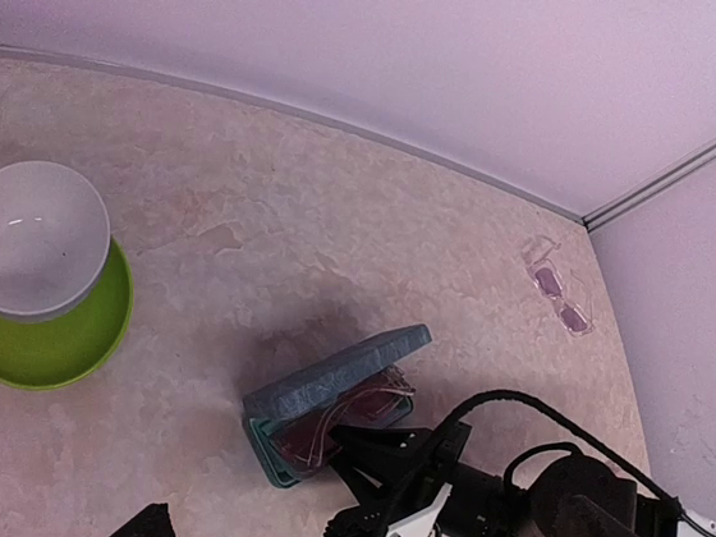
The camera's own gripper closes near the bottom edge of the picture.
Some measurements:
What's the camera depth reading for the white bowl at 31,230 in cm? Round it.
28 centimetres
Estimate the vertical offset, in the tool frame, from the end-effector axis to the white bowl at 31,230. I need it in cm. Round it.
up by 2 centimetres
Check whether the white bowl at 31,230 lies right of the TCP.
no
